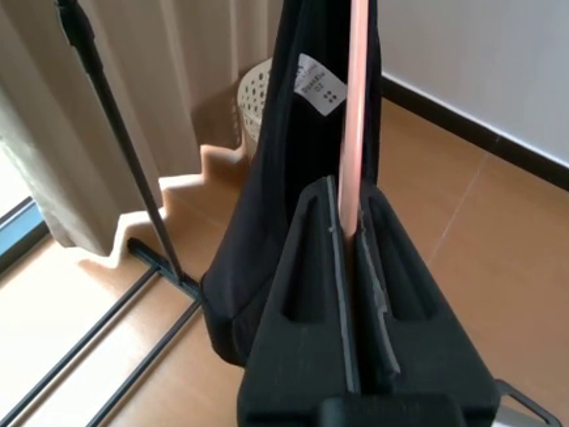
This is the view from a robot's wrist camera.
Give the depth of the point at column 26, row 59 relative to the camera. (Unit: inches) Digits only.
29.6
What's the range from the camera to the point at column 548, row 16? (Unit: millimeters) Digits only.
1065
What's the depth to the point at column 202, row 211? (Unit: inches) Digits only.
50.6
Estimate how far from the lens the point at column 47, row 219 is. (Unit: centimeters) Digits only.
105.6
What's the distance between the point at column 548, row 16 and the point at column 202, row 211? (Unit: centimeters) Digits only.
108.9
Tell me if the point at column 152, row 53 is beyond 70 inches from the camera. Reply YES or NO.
NO
